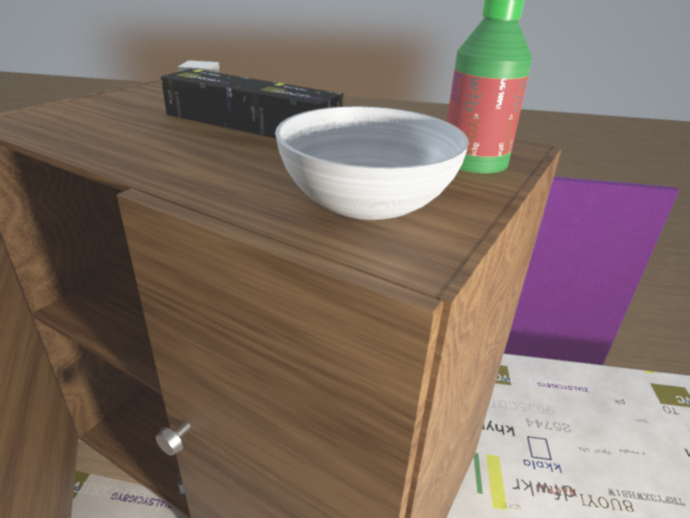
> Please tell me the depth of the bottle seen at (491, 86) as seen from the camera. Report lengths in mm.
roughly 393 mm
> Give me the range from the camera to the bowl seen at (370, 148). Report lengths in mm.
roughly 406 mm
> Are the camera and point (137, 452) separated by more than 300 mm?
yep
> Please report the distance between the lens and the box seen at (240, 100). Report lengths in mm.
roughly 485 mm
